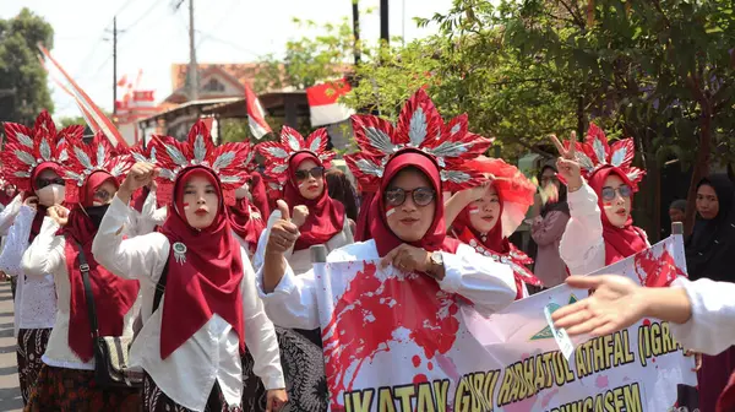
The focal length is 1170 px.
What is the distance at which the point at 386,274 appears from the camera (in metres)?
4.17

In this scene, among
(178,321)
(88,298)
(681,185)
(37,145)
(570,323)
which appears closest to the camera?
(570,323)

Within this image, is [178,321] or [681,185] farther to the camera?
[681,185]

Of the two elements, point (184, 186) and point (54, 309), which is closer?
point (184, 186)

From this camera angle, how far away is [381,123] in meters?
4.33

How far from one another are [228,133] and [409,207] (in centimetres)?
3094

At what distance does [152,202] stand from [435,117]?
15.4 ft

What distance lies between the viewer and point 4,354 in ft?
38.8

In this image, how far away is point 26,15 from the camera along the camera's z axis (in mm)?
66938

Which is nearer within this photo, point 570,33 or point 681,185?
point 570,33

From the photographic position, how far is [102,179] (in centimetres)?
694

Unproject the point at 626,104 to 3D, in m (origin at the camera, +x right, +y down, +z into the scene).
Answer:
(1.75, -0.68, 7.86)

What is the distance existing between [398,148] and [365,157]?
0.42ft

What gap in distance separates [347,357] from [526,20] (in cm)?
423

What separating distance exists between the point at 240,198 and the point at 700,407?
370 cm

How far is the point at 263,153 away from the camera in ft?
27.1

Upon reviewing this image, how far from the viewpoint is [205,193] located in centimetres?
551

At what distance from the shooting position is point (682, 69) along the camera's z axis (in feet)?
22.3

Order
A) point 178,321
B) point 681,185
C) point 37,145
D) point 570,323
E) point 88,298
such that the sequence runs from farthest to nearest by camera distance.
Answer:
point 681,185 → point 37,145 → point 88,298 → point 178,321 → point 570,323

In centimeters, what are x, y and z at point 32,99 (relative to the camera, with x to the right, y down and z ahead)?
(-1903, -602, 6619)

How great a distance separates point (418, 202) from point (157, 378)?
1708 millimetres

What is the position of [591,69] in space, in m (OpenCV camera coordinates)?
(1.42, -0.87, 7.39)

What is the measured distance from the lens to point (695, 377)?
5.70 meters
